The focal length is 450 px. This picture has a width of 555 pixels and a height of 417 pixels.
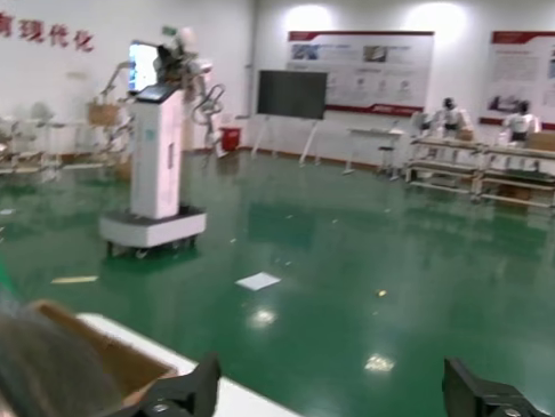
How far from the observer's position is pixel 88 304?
2.522m

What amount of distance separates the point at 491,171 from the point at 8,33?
6.352 metres

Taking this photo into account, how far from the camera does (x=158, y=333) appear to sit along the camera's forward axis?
2.263 metres

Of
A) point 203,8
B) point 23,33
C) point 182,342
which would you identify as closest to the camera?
point 182,342

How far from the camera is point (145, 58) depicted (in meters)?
6.832

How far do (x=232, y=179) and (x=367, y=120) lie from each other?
8.160ft

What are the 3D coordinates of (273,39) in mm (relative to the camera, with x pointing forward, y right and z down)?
(7713, -64, -2946)

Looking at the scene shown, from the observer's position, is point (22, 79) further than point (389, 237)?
Yes

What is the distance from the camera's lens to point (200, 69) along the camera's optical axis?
3.141 metres

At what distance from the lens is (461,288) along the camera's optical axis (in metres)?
3.004

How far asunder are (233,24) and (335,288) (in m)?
6.395

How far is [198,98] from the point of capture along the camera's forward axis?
10.765ft

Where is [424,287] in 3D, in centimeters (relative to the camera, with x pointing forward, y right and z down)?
(299.0, 99.6, 53.4)

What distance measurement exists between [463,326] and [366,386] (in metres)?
0.873

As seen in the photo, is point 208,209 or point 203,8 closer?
point 208,209

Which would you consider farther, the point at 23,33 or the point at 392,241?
the point at 23,33

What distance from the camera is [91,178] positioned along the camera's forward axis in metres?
5.629

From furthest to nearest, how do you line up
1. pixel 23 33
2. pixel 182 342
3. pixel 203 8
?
pixel 203 8
pixel 23 33
pixel 182 342

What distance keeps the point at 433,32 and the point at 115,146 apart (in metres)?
4.850

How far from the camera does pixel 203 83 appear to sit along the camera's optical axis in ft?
10.501

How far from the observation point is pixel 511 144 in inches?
228.20

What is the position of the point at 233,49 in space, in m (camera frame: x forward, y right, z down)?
(7.977, -0.780, -2.844)

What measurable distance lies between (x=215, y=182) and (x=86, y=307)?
3.445m
